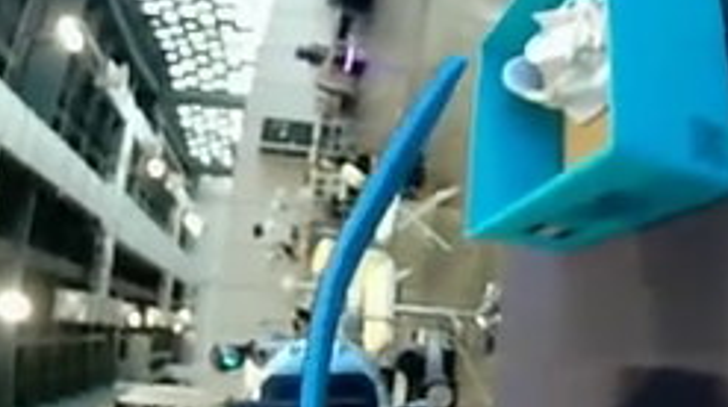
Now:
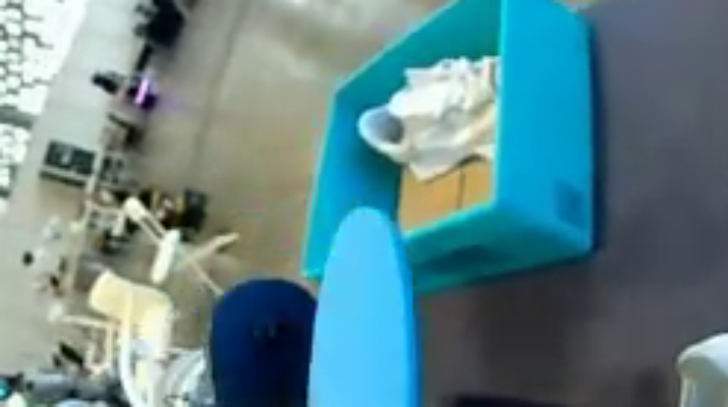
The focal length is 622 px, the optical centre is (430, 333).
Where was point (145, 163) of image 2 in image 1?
[362, 127]
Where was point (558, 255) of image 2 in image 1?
[706, 194]
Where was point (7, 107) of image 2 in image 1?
[217, 92]
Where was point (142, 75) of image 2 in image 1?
[346, 43]
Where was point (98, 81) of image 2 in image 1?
[302, 55]
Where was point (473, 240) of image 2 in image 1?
[606, 187]
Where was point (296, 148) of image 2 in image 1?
hidden
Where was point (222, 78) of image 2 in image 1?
[424, 35]
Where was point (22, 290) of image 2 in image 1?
[254, 261]
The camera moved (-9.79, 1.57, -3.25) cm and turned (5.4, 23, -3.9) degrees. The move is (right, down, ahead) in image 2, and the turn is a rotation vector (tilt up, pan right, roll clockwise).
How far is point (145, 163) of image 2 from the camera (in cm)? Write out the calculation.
Match in image 1: (362, 127)
Lens distortion: too large to triangulate
Depth by eye ≈ 647.4 cm
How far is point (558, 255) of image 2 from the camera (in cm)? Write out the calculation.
Match in image 1: (706, 194)
Lens distortion: too large to triangulate
Depth by eye ≈ 62.4 cm
